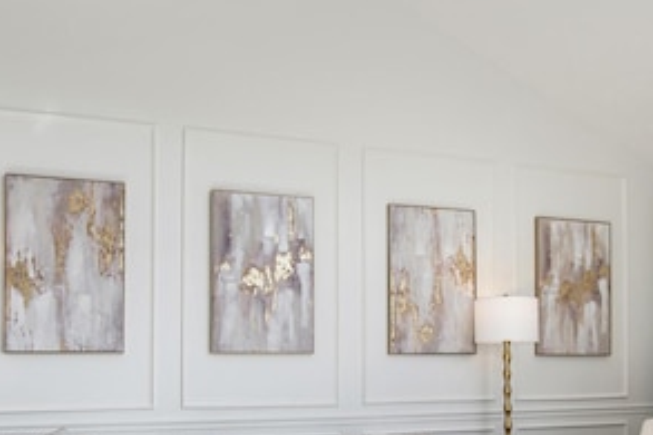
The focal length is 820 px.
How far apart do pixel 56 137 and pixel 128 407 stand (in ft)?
4.63

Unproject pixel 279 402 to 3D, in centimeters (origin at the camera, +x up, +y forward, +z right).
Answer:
(-102, 443, -26)

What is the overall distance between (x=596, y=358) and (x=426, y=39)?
2253 mm

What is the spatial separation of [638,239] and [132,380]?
3.37 metres

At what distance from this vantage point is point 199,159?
449cm

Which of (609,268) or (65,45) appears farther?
(609,268)

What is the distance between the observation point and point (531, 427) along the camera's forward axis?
16.2 ft

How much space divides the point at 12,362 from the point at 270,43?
2165mm

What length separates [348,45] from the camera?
4807mm

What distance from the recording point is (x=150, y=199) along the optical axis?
4.36 metres

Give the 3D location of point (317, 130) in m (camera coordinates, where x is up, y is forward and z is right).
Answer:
(0.48, 4.77, -0.05)

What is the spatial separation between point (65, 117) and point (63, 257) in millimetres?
716

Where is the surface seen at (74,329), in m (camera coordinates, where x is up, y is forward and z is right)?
(-0.56, 4.11, -1.26)

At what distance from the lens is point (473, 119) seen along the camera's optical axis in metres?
5.10

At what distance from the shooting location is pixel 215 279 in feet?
14.4

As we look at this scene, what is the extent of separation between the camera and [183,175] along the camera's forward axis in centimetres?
444

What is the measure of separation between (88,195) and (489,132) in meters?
2.42

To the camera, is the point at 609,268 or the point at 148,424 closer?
the point at 148,424

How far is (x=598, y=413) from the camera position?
5105 millimetres

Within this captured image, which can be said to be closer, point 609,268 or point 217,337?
point 217,337

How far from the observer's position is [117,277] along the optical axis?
4224 millimetres
